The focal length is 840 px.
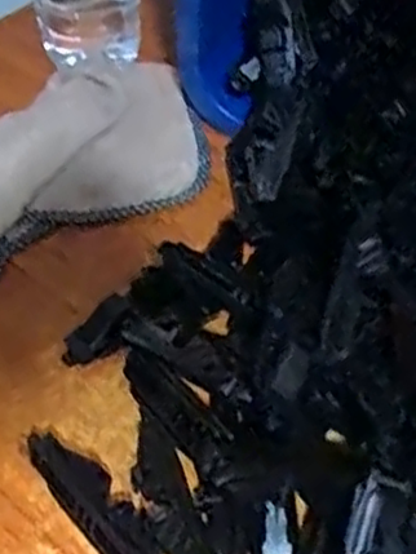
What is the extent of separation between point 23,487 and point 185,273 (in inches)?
4.71

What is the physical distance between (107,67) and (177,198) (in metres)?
0.108

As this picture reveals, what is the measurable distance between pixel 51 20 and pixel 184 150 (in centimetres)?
12.7

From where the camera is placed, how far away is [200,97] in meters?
0.483

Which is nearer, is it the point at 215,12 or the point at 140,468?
the point at 140,468

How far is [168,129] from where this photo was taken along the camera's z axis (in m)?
0.491

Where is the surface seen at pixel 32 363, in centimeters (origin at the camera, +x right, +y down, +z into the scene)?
(-8.2, 4.1, 39.4)

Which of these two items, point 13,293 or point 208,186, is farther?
point 208,186

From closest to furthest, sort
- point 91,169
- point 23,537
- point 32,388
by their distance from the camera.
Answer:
point 23,537 < point 32,388 < point 91,169

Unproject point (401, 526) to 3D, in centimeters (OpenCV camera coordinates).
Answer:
(6.9, 8.9, 32.0)

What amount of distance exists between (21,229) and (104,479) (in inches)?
6.07

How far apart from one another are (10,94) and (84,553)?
1.080ft

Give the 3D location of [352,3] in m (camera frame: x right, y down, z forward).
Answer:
(0.080, -0.153, 0.462)

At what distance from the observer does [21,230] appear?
1.451ft

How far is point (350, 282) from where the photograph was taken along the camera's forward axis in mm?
355

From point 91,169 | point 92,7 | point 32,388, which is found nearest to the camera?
point 32,388

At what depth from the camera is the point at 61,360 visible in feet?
1.296

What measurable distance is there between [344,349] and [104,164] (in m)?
0.192

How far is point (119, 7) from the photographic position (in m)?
0.534

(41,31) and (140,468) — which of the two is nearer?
(140,468)

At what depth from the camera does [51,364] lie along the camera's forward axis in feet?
1.293

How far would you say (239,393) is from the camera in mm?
343

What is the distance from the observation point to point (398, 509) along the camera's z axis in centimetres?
32.2
